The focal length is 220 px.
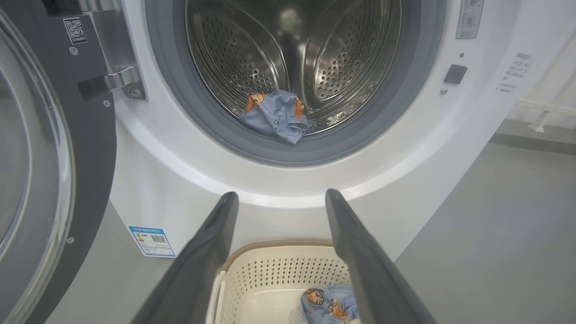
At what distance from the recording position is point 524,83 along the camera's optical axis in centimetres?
25.2

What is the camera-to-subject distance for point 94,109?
0.217 m

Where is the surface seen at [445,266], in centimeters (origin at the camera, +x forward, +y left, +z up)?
(56.5, -41.6, -29.1)

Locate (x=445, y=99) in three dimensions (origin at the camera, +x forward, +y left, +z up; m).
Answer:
(0.284, -0.208, 0.074)

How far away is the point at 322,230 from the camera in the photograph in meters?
0.410

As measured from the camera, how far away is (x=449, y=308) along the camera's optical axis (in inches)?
18.68

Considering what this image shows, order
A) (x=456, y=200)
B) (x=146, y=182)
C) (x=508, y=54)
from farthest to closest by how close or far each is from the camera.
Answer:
(x=456, y=200), (x=146, y=182), (x=508, y=54)

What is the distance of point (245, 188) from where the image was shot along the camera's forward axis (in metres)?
0.365

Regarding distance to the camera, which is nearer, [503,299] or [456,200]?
[503,299]

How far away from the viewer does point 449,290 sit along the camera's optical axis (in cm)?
51.0

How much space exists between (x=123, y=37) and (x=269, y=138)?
221 millimetres

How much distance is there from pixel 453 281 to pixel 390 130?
1.599 ft

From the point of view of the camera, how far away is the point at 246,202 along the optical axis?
368 mm

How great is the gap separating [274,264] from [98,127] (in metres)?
0.373

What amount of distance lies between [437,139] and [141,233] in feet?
1.720

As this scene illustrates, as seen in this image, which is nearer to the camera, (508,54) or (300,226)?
(508,54)

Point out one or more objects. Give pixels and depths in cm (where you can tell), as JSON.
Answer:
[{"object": "steel drum", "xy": [292, 50]}, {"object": "washing machine door", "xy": [92, 148], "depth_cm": 22.3}]

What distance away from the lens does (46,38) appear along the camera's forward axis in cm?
16.5
